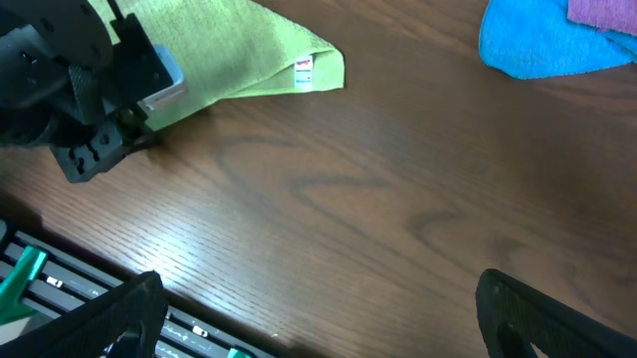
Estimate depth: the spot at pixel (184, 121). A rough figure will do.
About 37 centimetres.

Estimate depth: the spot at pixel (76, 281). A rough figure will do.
About 33 centimetres.

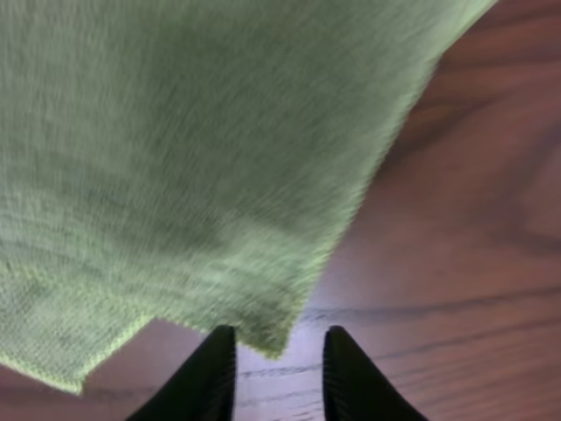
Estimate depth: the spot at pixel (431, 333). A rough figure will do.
About 14 centimetres.

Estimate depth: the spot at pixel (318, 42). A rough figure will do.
About 11 centimetres.

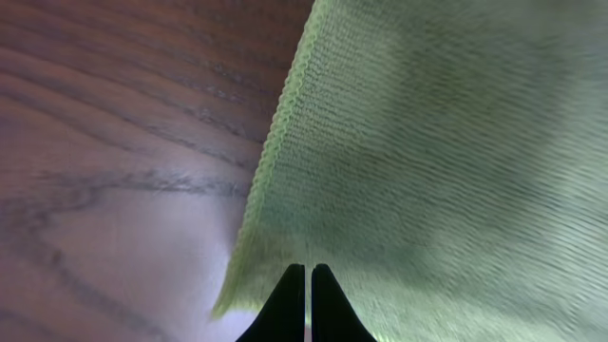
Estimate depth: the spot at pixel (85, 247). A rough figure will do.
About 11 centimetres.

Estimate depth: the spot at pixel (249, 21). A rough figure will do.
About 9 centimetres.

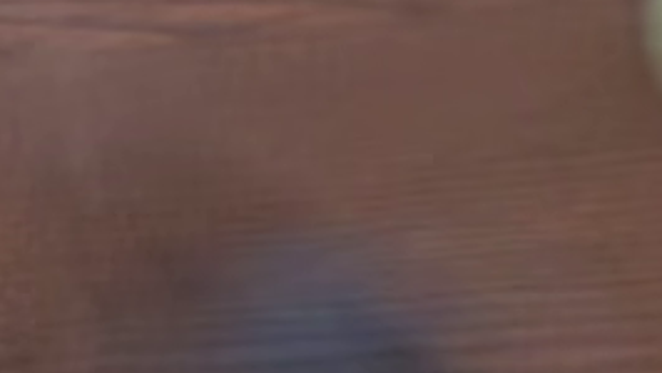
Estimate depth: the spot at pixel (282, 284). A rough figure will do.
About 24 centimetres.

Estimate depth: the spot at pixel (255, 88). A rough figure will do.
About 29 centimetres.

